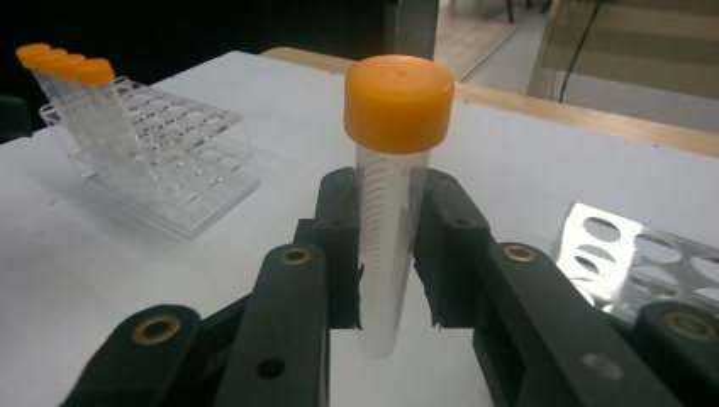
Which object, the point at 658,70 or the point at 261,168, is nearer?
the point at 261,168

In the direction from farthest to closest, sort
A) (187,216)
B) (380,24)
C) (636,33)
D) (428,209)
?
(380,24)
(636,33)
(187,216)
(428,209)

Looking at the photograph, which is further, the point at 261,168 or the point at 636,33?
the point at 636,33

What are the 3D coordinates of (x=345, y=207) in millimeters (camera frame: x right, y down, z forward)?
(-3, 1, 81)

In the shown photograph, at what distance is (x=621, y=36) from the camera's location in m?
1.231

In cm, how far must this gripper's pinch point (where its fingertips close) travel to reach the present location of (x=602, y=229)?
13.7

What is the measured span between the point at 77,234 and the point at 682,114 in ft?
6.078

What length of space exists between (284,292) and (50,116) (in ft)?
1.155

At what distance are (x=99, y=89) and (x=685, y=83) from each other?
5.260ft

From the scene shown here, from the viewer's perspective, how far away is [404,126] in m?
0.065

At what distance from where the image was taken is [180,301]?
0.246 meters

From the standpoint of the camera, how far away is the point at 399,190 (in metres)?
0.077

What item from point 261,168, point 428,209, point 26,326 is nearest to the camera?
point 428,209

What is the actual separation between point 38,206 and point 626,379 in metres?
0.421

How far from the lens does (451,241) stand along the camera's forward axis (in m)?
0.076

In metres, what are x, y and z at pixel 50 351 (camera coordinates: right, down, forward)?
(-0.187, 0.090, 0.221)

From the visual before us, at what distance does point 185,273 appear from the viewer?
10.39 inches

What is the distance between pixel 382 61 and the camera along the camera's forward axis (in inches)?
2.74

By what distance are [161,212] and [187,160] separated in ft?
0.162

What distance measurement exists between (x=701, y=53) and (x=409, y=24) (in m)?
1.059

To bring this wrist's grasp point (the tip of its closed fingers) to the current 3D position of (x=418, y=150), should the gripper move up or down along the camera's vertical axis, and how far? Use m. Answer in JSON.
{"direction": "up", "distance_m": 0.017}

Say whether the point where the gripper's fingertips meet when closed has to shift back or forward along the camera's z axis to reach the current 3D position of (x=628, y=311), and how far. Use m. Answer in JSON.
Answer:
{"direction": "forward", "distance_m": 0.037}

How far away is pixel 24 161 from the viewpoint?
0.376 m

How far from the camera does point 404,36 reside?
1.693 metres

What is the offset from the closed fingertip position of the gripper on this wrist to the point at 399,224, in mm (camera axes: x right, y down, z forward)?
(0, -2, -28)

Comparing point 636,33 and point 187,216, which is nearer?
point 187,216

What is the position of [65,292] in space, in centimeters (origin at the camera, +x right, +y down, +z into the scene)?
(-20.4, 6.2, 25.4)
